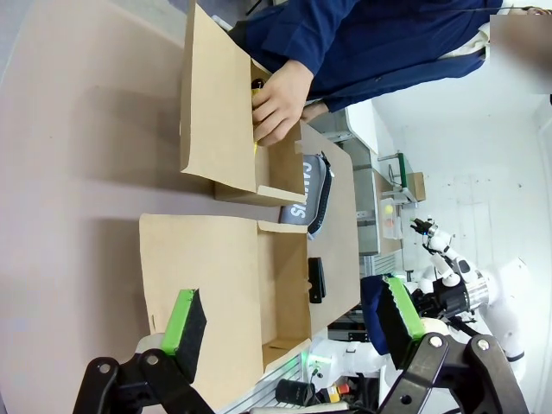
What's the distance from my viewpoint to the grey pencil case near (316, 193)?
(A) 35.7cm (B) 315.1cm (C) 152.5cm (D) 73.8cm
D
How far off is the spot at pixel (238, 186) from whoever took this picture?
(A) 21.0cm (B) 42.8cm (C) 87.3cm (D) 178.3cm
B
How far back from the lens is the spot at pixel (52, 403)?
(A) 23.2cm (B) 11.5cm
A
